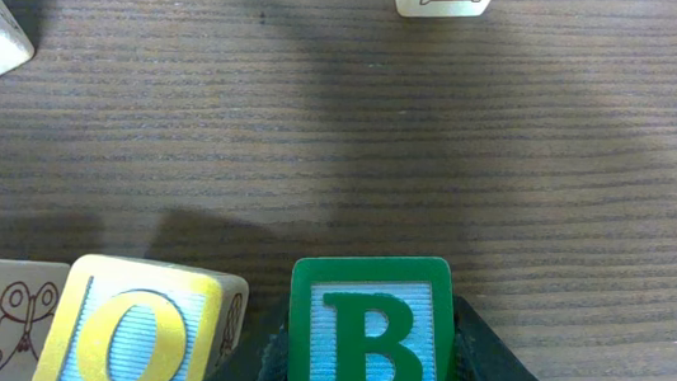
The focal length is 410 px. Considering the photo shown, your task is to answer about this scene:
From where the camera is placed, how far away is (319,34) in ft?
0.424

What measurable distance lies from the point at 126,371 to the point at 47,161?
0.227ft

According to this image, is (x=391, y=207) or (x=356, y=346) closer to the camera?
(x=356, y=346)

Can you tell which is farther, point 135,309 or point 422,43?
point 422,43

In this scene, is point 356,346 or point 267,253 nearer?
point 356,346

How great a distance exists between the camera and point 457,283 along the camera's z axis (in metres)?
0.115

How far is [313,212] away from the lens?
0.117 meters

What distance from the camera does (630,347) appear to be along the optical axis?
0.113 metres

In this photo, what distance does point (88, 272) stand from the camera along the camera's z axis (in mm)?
84

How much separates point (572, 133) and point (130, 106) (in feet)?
0.441

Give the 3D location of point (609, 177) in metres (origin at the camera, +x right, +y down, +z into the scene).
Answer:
(0.085, -0.004, 0.123)

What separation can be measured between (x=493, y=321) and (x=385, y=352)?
0.171ft

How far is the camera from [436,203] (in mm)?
119

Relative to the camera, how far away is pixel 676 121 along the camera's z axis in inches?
5.04

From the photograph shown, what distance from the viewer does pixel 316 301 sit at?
3.10 inches

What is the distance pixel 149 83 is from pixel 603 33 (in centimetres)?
14.9

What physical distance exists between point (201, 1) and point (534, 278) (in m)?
0.131

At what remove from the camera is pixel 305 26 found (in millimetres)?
130

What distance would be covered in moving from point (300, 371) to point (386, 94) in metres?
0.083

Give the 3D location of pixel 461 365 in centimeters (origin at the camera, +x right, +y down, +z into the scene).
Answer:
(2.1, 3.0, 7.1)

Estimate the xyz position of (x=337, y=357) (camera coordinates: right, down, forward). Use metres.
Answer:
(0.000, 0.030, 0.076)
